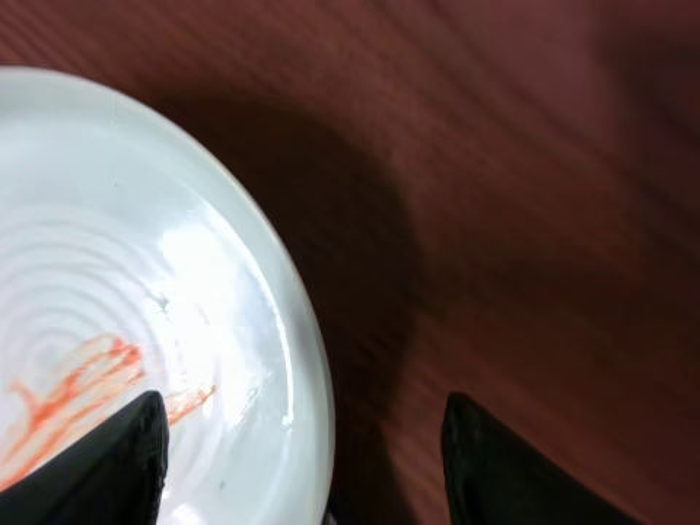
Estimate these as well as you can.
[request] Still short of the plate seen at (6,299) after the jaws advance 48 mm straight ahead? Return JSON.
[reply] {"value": true}
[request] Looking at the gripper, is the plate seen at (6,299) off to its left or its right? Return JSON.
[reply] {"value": "left"}
